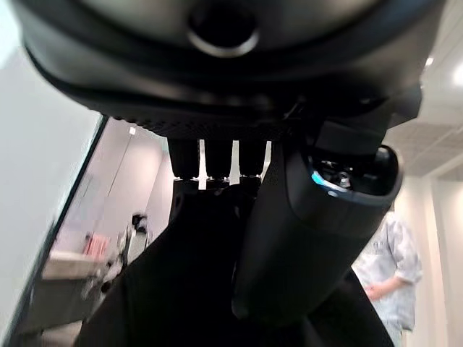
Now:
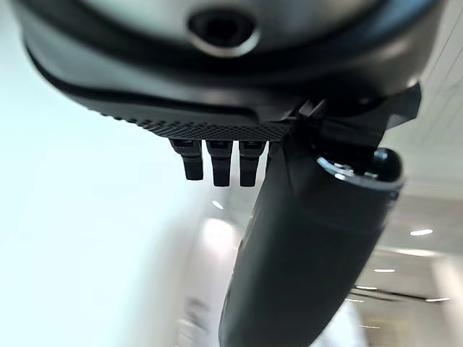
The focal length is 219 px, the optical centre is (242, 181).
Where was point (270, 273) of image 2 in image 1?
on the gripper
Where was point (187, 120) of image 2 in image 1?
on the gripper
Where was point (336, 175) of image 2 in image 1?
moved
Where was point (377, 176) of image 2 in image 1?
on the gripper
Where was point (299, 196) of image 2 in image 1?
on the gripper
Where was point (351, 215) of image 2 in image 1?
on the gripper
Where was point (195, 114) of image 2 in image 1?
on the gripper
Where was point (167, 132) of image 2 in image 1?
on the gripper
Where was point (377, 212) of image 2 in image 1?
on the gripper
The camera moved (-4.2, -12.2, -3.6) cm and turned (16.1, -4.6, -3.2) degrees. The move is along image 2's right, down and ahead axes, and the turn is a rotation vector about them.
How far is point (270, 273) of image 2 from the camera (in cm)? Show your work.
In image 1: it moves with the camera, so can't triangulate
Depth by eye: about 7.9 cm
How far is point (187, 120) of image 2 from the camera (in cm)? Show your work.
In image 1: it moves with the camera, so can't triangulate
Depth by eye: about 6.8 cm
